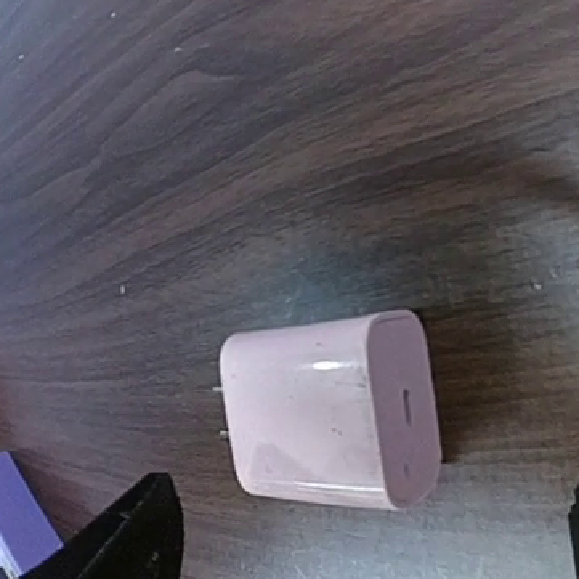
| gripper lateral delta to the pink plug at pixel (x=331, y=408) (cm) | left by 0.9 |
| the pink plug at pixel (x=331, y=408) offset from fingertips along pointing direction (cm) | 1.9 |
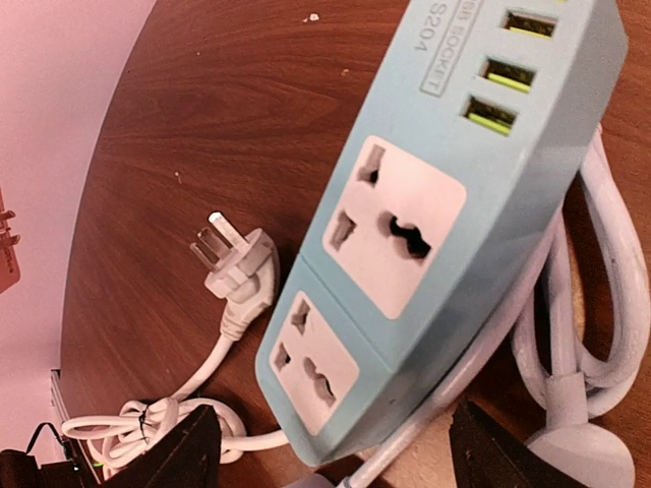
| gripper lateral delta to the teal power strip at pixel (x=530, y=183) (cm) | right by 3.6 |
